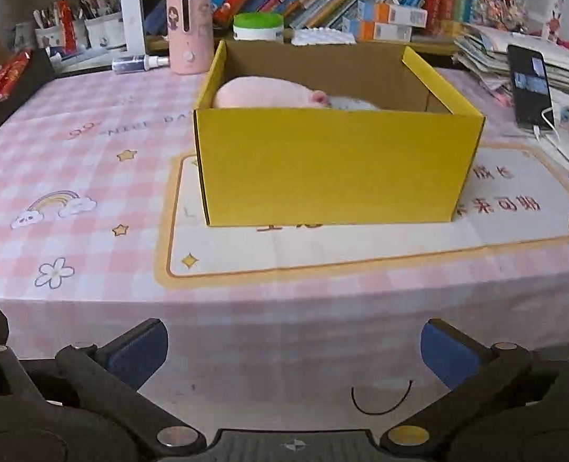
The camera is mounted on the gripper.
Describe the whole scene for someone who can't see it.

An open box stands on a table covered with a pink and white checked cloth decorated with stars, a flower and a rainbow. Books, papers, a phone and other items are crowded along the back of the table. Two dark gripper fingers with blue-grey pads reach in from the bottom corners.

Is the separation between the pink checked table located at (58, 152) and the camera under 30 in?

yes

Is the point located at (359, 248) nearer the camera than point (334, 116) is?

no

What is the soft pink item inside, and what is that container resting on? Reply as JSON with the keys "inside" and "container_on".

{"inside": "yellow box", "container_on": "checked tablecloth"}

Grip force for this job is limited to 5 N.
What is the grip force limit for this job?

The grip force limit is 5 N.

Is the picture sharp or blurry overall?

Fairly clear, slightly soft

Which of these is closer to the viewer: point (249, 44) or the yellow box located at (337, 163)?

The yellow box located at (337, 163) is closer.

